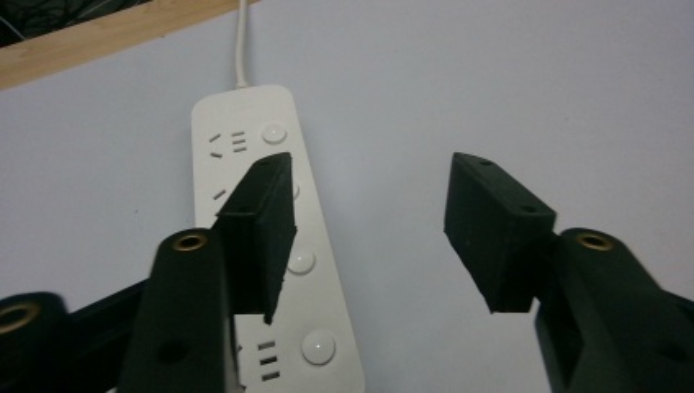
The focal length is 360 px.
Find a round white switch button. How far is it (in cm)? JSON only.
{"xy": [319, 341], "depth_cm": 15.6}
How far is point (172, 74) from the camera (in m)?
0.296
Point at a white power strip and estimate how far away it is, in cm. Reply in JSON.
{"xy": [297, 354], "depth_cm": 15.5}
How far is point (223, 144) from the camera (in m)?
0.218
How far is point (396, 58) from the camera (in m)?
0.309
